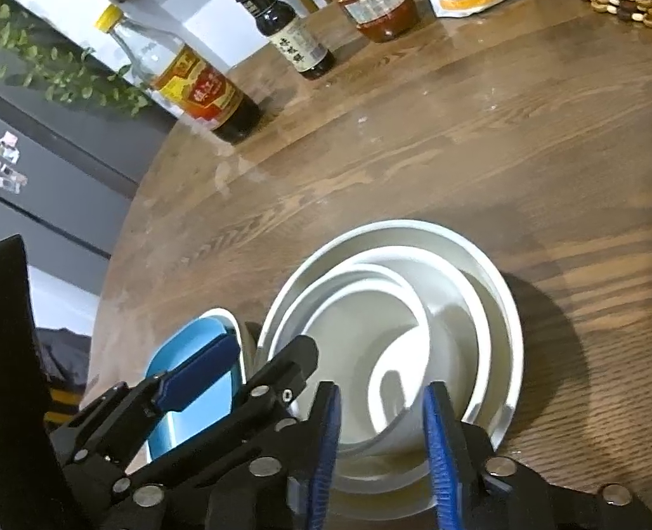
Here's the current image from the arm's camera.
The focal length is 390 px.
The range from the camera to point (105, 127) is 119.1 centimeters.
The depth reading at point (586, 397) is 15.1 centimeters.
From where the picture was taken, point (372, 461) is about 15.0 centimeters away.
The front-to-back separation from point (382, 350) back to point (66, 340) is 74.9 centimeters.
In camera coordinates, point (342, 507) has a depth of 14.9 centimeters.
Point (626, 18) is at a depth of 20.7 centimeters.
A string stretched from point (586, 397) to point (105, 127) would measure 150.6 centimeters.
